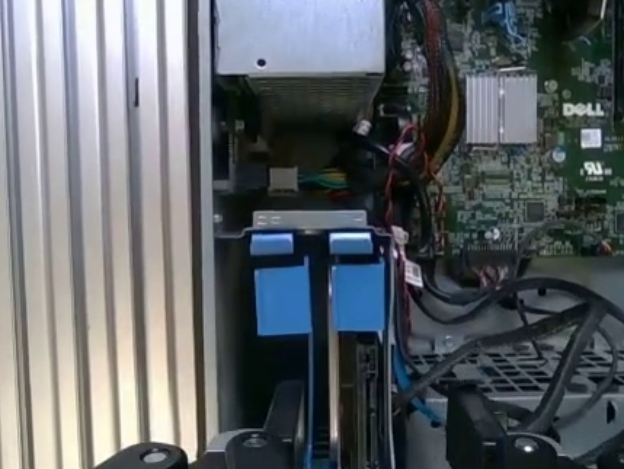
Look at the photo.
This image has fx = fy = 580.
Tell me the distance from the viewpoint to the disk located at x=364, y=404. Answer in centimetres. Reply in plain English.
Estimated at 23.4cm.
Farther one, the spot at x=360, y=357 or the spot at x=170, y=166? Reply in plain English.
The farther one is the spot at x=170, y=166.
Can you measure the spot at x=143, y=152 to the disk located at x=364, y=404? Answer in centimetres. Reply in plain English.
Roughly 22.9cm in a straight line.
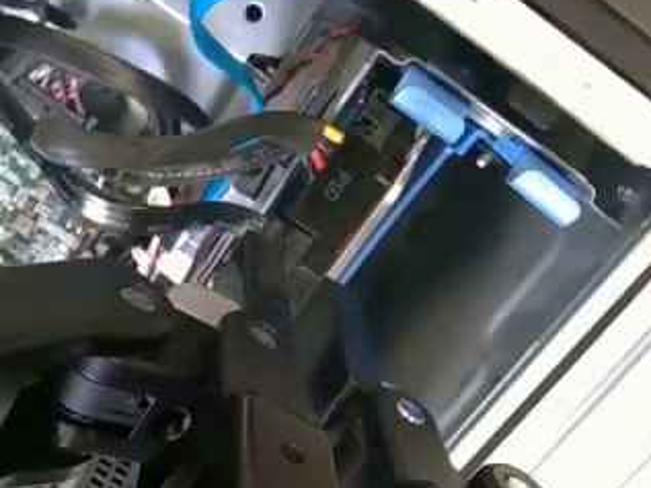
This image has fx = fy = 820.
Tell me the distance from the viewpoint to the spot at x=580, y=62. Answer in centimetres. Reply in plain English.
Estimated at 16.4cm.
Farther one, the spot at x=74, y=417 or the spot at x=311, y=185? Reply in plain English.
The farther one is the spot at x=311, y=185.
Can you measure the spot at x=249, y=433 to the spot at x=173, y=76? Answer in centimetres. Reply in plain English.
Roughly 24.4cm in a straight line.
